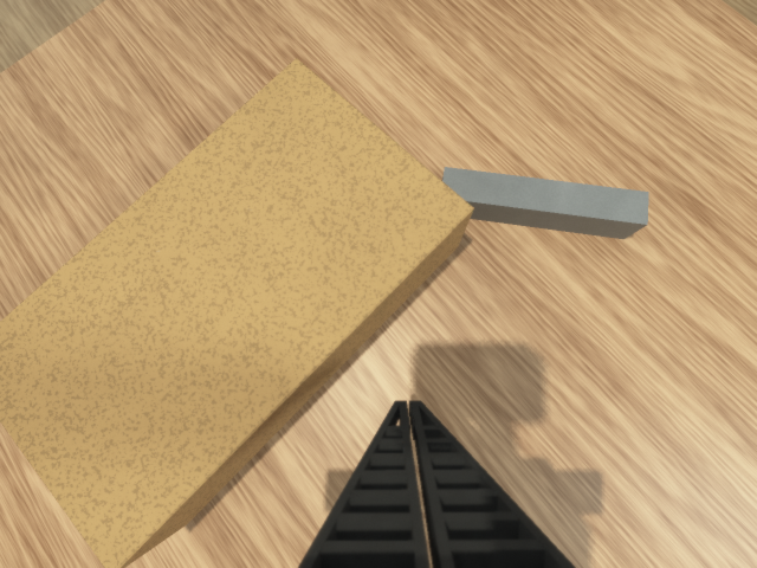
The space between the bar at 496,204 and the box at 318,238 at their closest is 0.006 m.
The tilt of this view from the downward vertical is 13 degrees.
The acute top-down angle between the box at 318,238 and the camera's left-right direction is 45 degrees.
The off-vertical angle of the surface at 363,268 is 90 degrees.
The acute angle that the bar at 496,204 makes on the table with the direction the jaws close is 10 degrees.
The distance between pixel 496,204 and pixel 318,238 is 0.091 m.
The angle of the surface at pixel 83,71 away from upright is 90 degrees.
